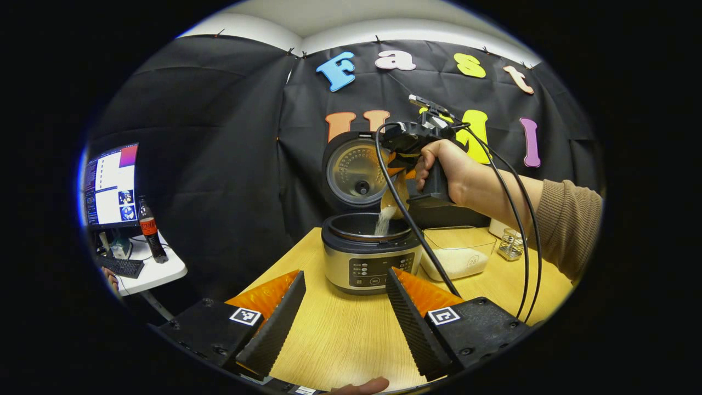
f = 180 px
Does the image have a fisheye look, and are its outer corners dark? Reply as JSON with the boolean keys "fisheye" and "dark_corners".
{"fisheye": true, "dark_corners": true}
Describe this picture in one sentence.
A person holding a hand-held gripper device works over an open cooker on a table, with another gripper's jaws in the foreground and colourful letters on a black curtain behind.
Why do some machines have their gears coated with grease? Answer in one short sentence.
Grease reduces friction and wear between the gear teeth.
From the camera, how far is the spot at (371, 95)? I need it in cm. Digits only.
70.1
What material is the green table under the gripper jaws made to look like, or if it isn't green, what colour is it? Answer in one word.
Yellow
